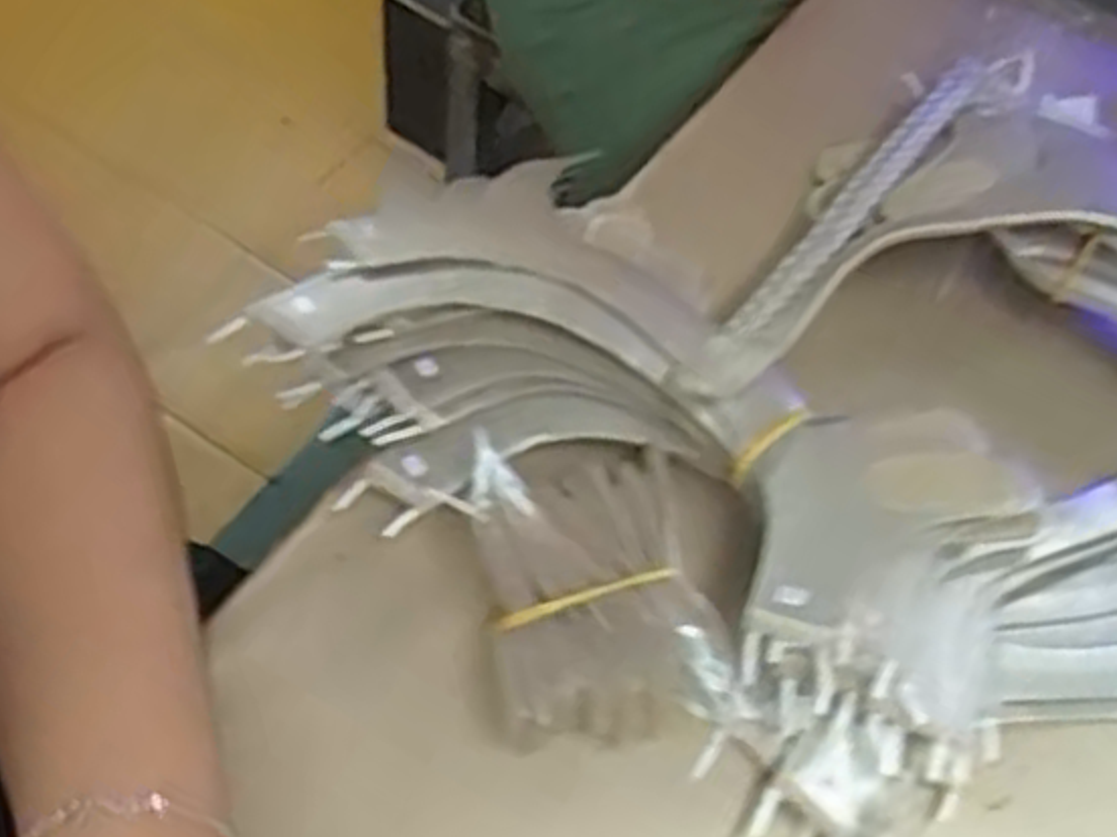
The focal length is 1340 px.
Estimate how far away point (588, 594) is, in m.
0.399
